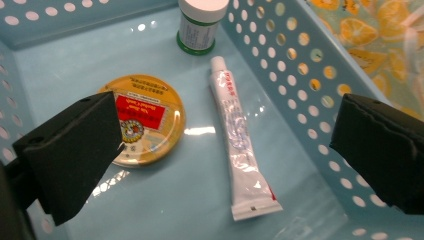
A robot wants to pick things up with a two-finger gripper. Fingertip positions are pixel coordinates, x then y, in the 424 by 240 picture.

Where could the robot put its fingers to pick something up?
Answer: [[208, 133], [254, 129]]

